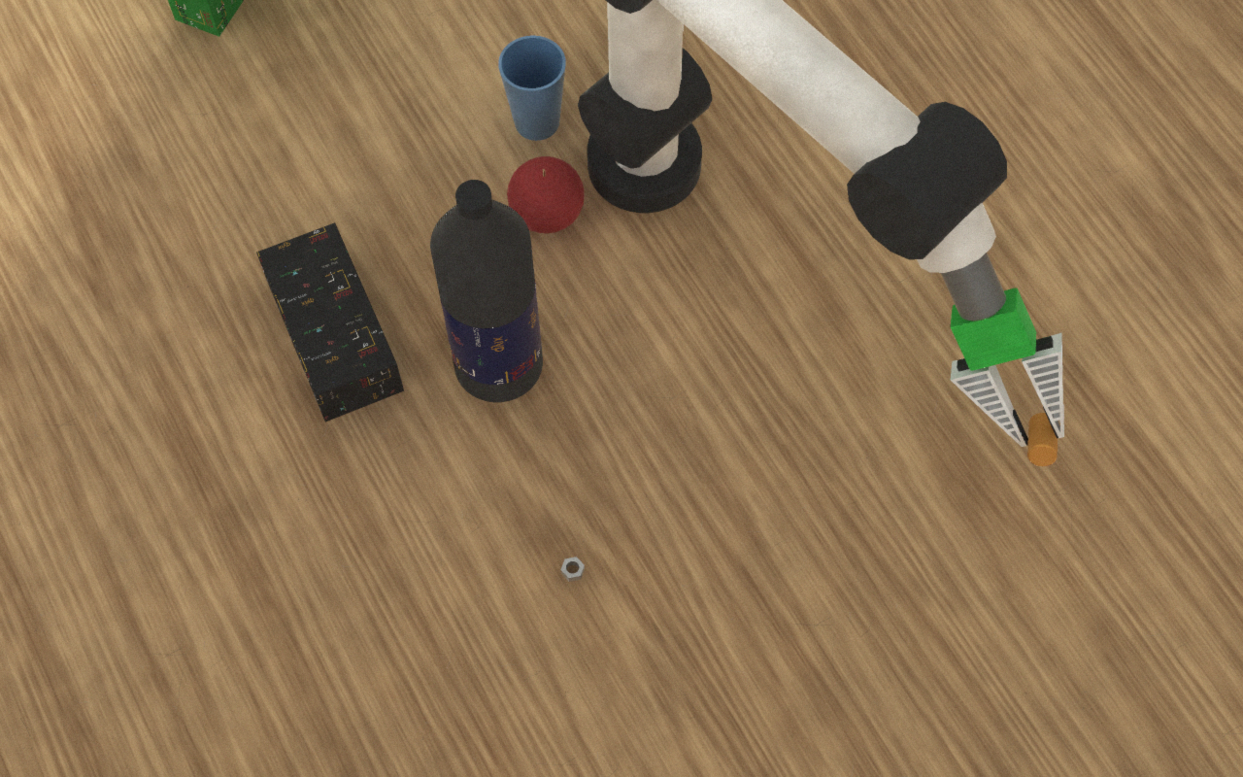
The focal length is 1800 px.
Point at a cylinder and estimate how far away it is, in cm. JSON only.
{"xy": [1041, 441], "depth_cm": 161.9}
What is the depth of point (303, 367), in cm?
173.9
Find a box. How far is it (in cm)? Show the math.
Pixel: (330, 321)
Edge pixels: (296, 237), (366, 405)
Apparent span = sqrt((366 - 296)**2 + (405 - 237)**2) = 182 px
True span ~ 18.2 cm
Distance = focal length * true span / apparent span = 1800 * 18.2 / 182 = 180.0 cm
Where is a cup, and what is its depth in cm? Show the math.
Pixel: (533, 72)
Edge pixels: (532, 36), (532, 139)
Apparent span = 139 - 36 = 103 px
True span ~ 10.8 cm
Distance = focal length * true span / apparent span = 1800 * 10.8 / 103 = 188.7 cm
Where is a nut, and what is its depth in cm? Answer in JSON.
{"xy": [572, 562], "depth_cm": 168.6}
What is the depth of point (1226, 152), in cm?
188.7
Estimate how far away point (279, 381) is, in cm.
177.7
